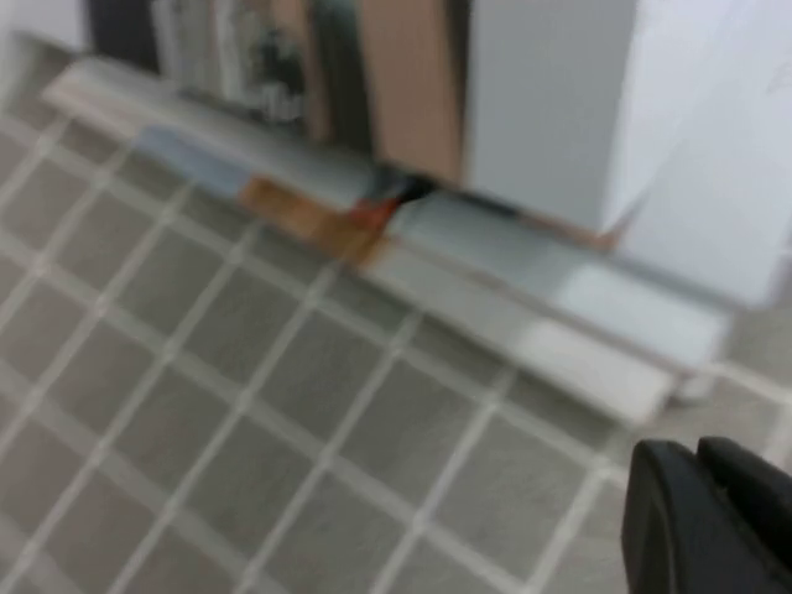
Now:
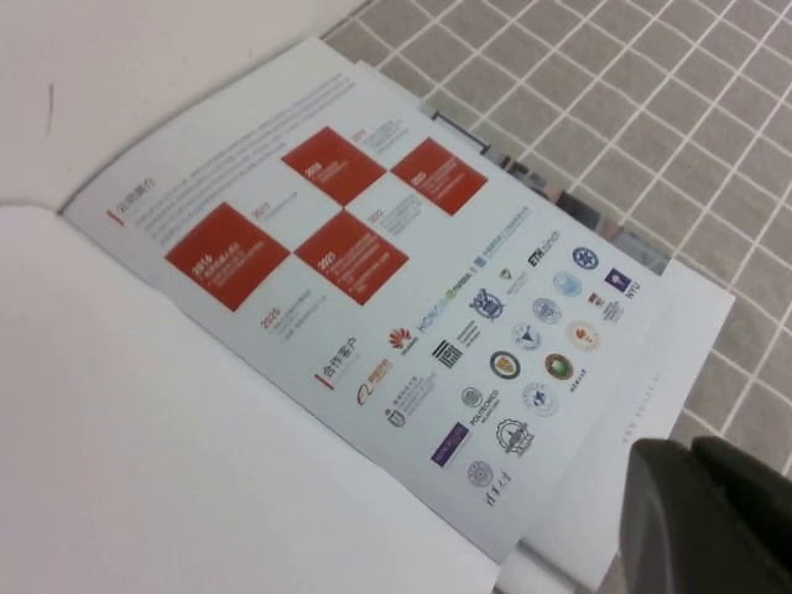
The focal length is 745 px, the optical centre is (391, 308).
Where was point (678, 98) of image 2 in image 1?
out of view
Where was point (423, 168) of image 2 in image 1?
out of view
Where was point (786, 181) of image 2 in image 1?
out of view
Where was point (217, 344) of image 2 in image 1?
[203, 115]
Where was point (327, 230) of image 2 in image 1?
out of view
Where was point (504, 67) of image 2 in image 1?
out of view
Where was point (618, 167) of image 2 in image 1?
out of view
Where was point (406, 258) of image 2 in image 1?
out of view
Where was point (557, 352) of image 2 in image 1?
out of view
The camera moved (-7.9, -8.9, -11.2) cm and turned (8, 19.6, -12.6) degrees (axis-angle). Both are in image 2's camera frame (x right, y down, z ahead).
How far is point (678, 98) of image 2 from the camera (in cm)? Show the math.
In image 1: out of view, so can't triangulate
Depth ≈ 56.3 cm
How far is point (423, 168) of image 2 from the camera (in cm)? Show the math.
In image 1: out of view, so can't triangulate
Depth ≈ 48.1 cm
